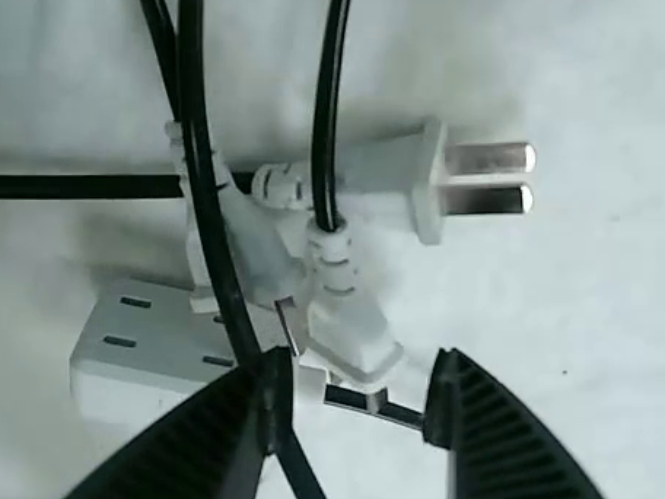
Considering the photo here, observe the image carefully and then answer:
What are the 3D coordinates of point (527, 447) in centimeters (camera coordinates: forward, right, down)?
(10.0, 3.0, 3.0)

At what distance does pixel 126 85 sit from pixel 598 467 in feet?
0.50

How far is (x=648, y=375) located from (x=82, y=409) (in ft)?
0.43

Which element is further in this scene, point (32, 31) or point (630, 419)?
point (630, 419)

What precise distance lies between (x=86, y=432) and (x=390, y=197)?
13.0 centimetres

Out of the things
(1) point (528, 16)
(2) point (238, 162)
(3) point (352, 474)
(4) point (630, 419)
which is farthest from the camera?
(3) point (352, 474)

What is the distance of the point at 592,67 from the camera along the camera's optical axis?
0.397ft

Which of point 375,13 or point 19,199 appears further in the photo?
point 19,199

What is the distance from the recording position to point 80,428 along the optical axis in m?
0.20

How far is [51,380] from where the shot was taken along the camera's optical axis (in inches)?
7.25

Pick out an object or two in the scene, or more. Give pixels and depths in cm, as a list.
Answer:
- white outlet socket (127, 349): 14.3 cm

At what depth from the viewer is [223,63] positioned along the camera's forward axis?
128mm

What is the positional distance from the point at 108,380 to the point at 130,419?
1.3cm

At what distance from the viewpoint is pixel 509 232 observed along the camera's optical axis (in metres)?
0.14

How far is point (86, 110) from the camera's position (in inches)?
5.39

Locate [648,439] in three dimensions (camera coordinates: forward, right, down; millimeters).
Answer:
(169, 82, 49)

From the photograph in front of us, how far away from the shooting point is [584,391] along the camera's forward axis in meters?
0.16

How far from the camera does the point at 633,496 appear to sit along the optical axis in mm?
182
